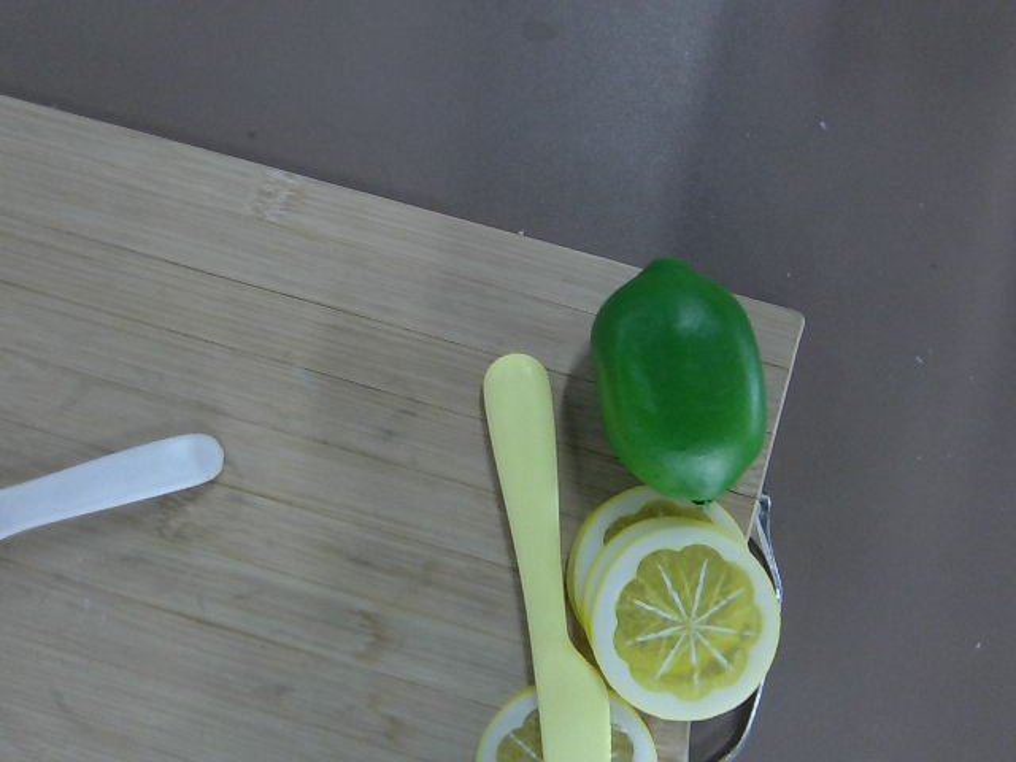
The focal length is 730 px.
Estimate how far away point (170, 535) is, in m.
0.249
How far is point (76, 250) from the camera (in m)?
0.257
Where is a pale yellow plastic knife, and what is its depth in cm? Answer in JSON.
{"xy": [573, 705], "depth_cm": 23.3}
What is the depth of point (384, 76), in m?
0.276
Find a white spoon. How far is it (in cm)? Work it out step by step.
Location: (153, 469)
Opposite edges: (101, 457), (114, 505)
Apparent span = √((114 - 101)² + (505 - 457)²) = 50 px
Physical span ≈ 1.6 cm
Distance from the camera = focal length × physical span / apparent span = 730 × 1.6 / 50 = 23.4 cm
